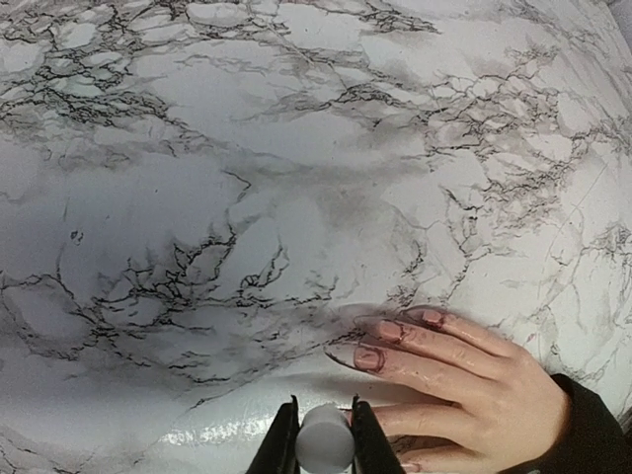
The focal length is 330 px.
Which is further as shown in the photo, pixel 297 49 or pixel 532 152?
pixel 532 152

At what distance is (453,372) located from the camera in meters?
0.15

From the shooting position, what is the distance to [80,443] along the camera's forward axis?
0.12 meters

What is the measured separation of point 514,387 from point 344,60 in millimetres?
219

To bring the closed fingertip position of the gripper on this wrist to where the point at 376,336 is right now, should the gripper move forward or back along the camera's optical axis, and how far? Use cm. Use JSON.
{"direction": "forward", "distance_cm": 6.5}

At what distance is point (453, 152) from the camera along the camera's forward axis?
19.9 centimetres

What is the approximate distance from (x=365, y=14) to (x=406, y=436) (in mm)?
276

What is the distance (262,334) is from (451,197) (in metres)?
0.14

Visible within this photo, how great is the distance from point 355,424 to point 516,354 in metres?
0.14

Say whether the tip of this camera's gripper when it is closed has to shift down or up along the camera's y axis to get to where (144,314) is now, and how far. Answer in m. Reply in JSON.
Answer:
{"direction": "up", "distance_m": 0.019}

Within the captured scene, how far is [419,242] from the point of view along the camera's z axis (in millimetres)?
184

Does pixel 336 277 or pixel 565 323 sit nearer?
pixel 336 277

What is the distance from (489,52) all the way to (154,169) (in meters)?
0.27

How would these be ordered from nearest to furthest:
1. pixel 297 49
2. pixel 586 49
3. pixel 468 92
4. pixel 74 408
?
pixel 74 408, pixel 297 49, pixel 468 92, pixel 586 49

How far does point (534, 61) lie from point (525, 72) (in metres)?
0.03

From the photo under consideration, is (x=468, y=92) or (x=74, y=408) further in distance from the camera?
(x=468, y=92)

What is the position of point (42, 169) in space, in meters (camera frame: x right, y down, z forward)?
(-0.150, -0.040, 0.132)

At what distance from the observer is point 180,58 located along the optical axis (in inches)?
6.24

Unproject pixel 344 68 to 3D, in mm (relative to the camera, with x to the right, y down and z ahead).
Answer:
(13, -107, 185)

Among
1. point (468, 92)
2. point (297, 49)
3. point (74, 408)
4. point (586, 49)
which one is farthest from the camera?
point (586, 49)

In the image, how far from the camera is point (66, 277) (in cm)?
13.2

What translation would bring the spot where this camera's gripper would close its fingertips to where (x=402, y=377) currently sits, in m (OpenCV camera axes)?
(0.036, 0.009, 0.050)

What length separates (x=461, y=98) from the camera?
0.21m

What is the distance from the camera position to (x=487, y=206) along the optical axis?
0.662 ft

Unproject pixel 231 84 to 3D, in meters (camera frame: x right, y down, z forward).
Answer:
(-0.050, -0.087, 0.165)

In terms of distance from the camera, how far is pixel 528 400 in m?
0.16

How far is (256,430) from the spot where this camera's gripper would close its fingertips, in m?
0.08
